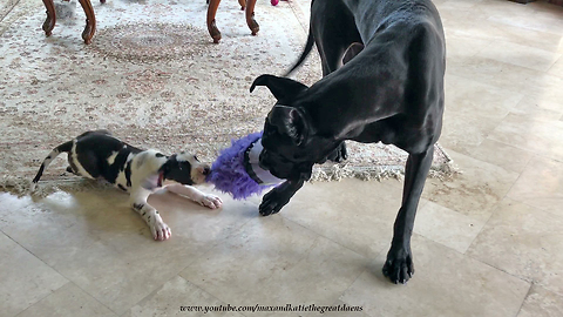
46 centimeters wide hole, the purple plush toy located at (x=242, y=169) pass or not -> Yes.
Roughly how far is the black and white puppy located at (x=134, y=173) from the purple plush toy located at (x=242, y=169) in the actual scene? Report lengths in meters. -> ~0.363 meters.
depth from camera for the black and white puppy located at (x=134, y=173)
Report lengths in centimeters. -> ~263.2 centimeters.
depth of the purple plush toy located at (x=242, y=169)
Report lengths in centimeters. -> ~255.6 centimeters.
